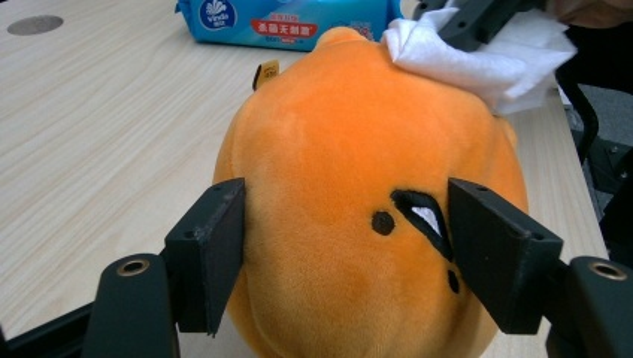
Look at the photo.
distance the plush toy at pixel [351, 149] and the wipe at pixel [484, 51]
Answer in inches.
~3.8 in
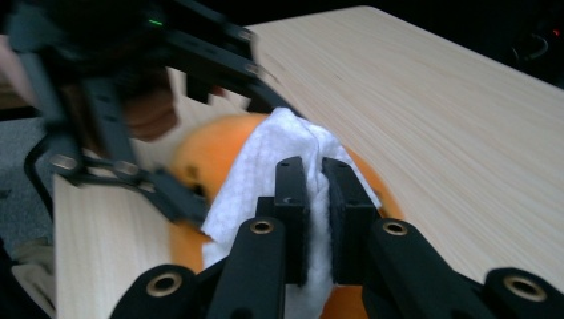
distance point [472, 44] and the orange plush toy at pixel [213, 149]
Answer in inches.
~65.9 in
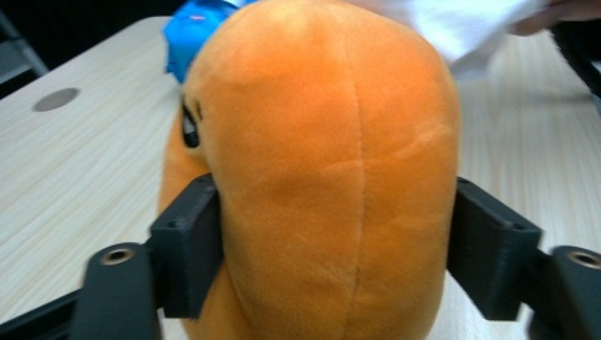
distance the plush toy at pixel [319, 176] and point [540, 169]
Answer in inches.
~7.8 in
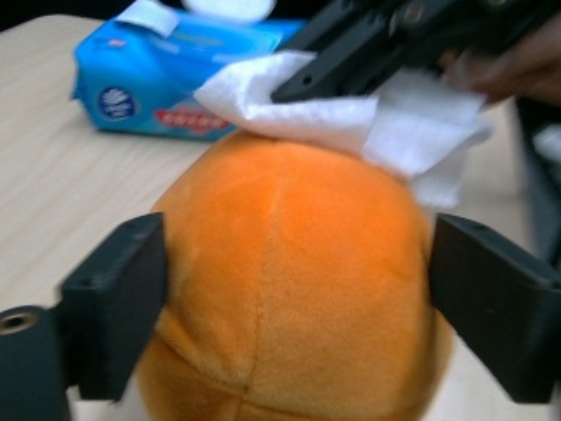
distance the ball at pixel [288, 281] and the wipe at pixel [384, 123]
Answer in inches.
~3.6 in
